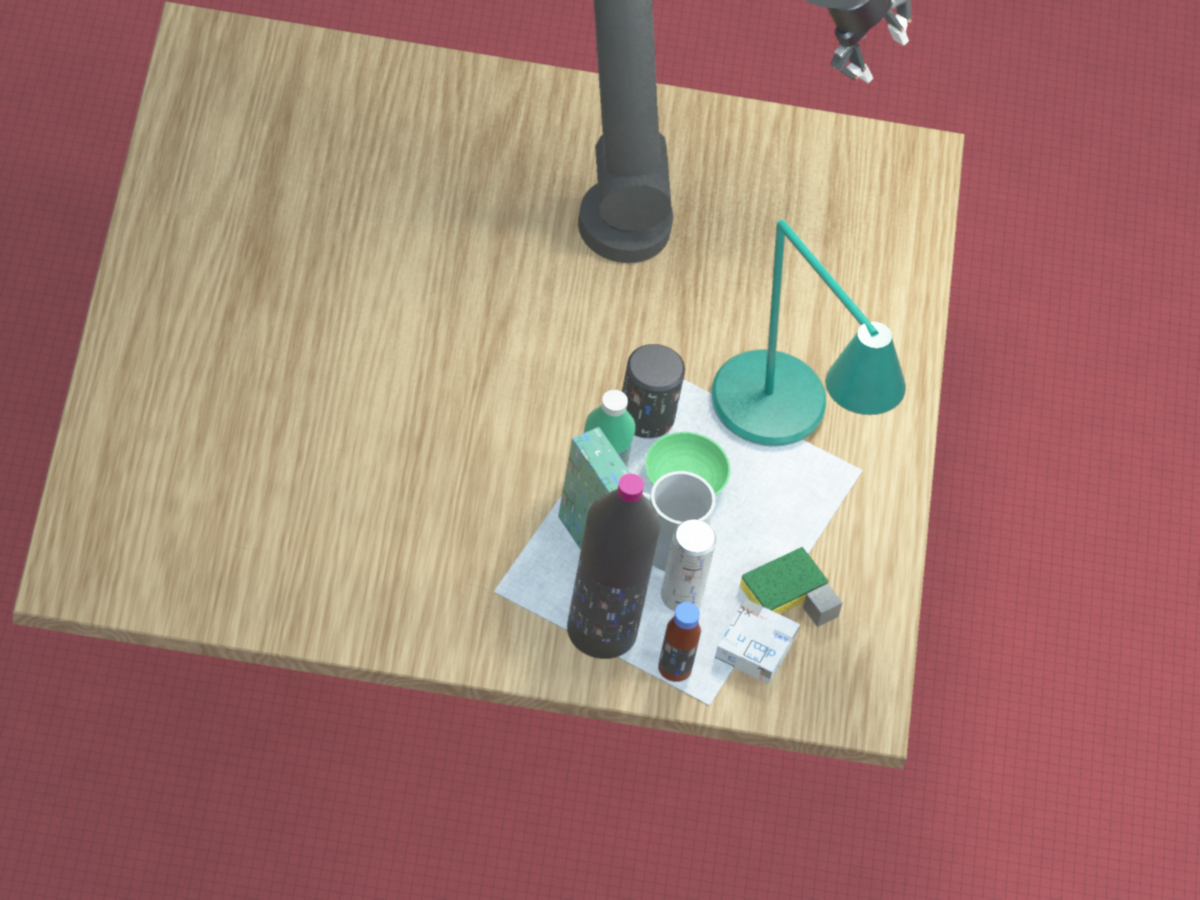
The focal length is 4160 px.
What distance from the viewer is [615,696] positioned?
16.568ft

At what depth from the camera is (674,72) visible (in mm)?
6464

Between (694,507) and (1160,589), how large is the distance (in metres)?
1.084

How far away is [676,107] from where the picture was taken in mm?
5607

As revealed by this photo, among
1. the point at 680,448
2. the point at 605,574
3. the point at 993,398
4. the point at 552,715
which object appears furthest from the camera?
the point at 993,398

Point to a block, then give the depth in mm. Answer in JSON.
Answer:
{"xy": [822, 605], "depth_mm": 5121}

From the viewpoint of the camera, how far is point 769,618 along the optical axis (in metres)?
5.104

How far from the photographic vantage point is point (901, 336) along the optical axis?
5421 millimetres

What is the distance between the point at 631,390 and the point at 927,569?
35.60 inches

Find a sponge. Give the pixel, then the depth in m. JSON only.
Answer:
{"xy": [783, 581], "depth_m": 5.141}

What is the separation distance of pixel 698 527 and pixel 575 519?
0.181 metres

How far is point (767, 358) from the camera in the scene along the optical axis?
527.6 cm

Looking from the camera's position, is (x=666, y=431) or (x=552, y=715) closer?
(x=666, y=431)

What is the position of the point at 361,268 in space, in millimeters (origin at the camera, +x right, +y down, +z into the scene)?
(-309, -235, 5389)

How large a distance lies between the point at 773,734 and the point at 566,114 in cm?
99.2

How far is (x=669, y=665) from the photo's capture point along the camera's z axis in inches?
198.59

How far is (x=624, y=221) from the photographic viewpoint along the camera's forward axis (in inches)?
211.89

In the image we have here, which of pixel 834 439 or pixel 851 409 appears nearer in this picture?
pixel 851 409

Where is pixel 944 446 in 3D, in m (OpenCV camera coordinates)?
(0.505, -0.005, 6.100)
